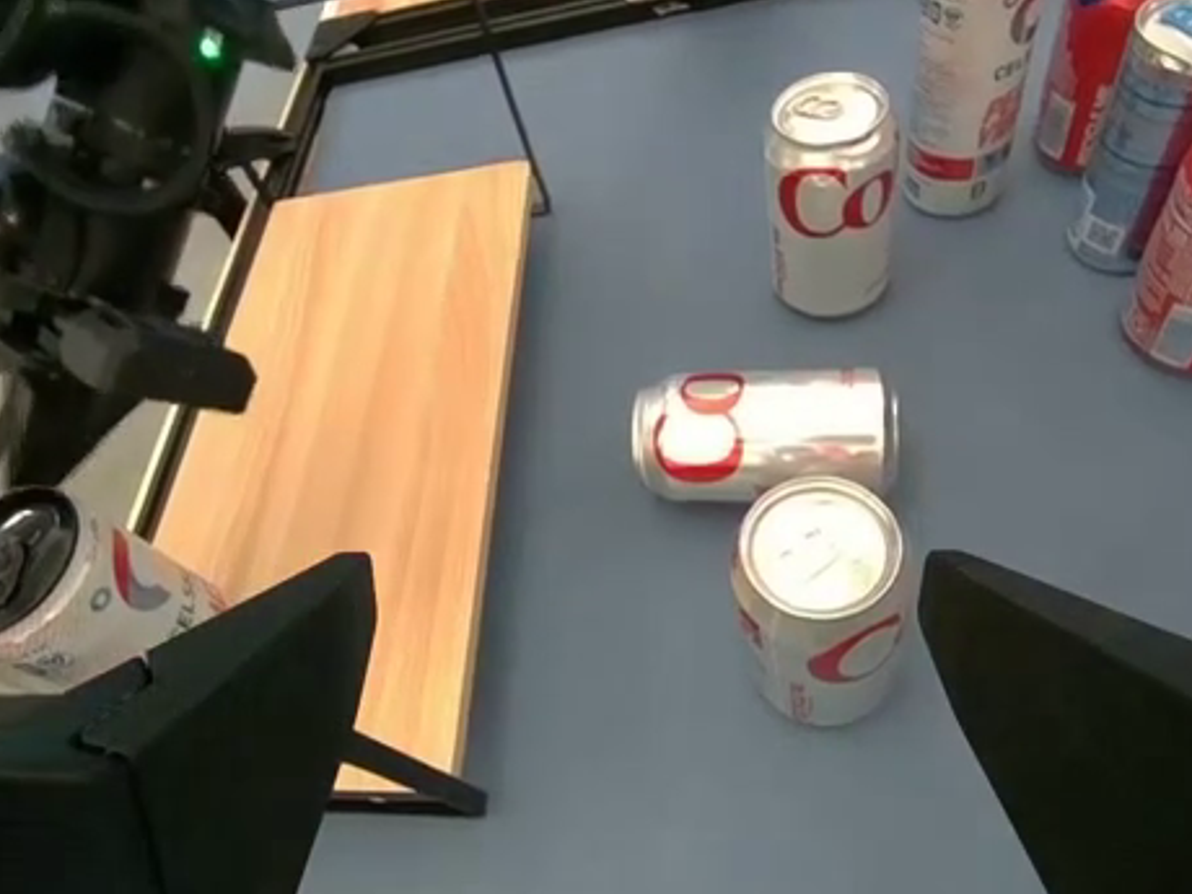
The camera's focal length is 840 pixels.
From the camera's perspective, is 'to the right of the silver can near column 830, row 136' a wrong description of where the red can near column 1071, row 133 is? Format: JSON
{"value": "no"}
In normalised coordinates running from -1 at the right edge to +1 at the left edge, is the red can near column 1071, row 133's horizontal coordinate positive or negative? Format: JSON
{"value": "negative"}
